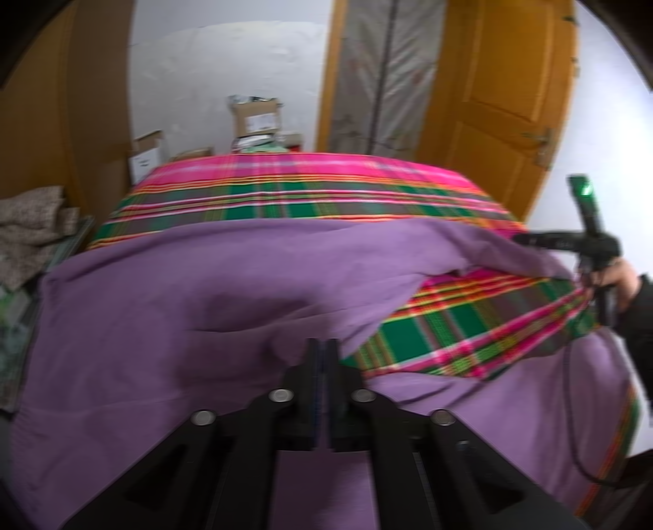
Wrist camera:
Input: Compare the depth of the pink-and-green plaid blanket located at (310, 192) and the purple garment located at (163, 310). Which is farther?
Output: the pink-and-green plaid blanket
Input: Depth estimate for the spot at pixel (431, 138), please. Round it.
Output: 140cm
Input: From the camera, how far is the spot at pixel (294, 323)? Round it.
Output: 16cm
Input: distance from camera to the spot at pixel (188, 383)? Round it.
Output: 13cm
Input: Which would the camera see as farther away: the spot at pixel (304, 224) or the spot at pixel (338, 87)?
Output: the spot at pixel (338, 87)
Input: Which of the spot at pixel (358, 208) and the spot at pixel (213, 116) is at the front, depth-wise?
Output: the spot at pixel (358, 208)
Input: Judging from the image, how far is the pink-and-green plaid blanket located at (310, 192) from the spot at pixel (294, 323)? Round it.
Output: 25cm
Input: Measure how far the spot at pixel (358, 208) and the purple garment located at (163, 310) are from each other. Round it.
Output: 27cm
